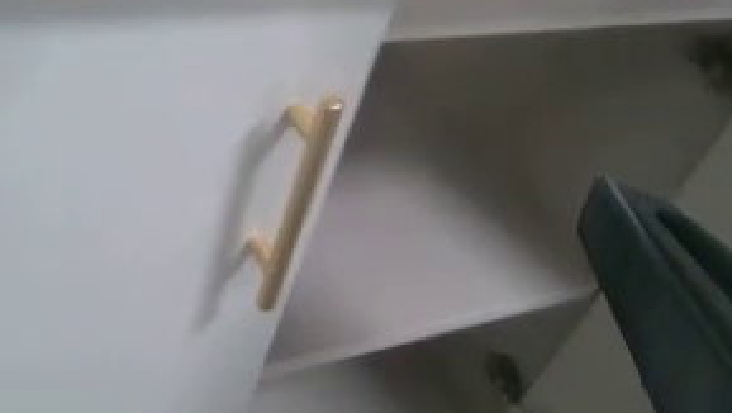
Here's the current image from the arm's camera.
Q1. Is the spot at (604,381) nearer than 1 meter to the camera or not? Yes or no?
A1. Yes

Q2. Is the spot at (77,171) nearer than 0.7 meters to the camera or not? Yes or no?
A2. Yes

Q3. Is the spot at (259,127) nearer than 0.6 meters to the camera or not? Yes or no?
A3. Yes

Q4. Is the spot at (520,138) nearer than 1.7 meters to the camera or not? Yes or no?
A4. Yes

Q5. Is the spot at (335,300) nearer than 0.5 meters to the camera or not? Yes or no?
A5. No

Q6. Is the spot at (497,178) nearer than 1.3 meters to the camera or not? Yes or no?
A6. Yes

